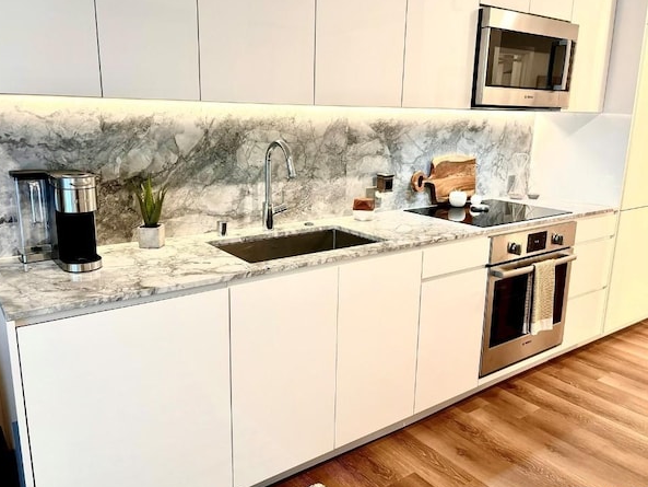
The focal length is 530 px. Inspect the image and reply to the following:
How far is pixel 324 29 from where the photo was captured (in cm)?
210

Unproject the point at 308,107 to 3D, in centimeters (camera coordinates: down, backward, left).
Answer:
(-65, -254, 7)

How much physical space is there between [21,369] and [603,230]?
10.3 feet

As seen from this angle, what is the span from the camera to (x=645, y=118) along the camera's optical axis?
326 centimetres

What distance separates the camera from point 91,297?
1513mm

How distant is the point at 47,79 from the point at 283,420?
143cm

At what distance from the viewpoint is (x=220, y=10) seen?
6.06 feet

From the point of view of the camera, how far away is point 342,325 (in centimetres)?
211

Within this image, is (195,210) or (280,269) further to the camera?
(195,210)

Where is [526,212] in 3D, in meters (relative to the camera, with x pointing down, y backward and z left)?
(-0.17, -3.02, -1.15)

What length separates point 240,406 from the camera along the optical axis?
1891 mm

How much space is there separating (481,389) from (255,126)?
1853 mm

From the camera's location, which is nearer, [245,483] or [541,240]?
[245,483]

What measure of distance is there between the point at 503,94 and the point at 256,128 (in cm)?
128

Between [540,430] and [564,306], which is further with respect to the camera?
[564,306]

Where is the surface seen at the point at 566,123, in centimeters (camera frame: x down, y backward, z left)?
(-80, -352, -161)

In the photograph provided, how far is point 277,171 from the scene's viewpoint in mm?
2517

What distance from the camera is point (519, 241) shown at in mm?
2715

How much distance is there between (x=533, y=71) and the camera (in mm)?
2841

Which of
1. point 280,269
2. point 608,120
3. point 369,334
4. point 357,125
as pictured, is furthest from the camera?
point 608,120

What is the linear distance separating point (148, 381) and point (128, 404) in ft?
0.29

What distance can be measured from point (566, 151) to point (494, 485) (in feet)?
7.49

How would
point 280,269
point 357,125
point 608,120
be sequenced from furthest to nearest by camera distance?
point 608,120, point 357,125, point 280,269
